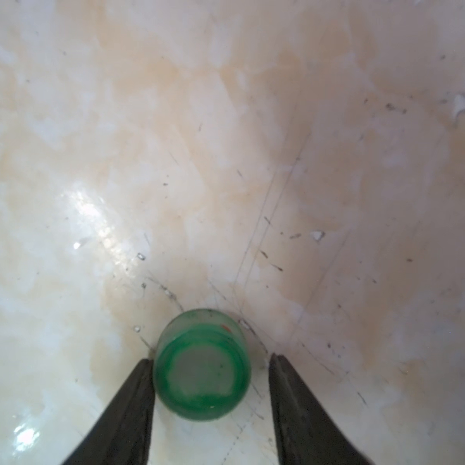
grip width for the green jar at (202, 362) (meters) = 0.032
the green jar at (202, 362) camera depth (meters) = 0.086
